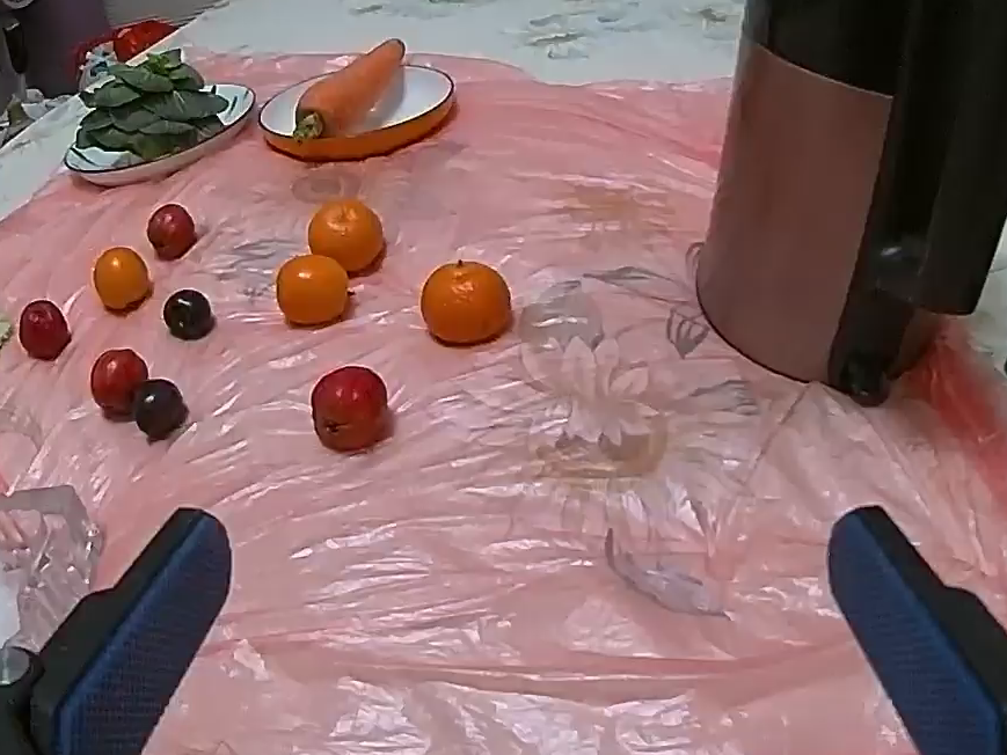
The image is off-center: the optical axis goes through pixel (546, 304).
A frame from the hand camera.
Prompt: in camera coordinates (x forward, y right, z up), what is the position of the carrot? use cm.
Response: (53.8, -15.0, 16.2)

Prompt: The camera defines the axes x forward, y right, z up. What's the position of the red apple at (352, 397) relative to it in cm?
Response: (29.3, -7.4, -3.9)

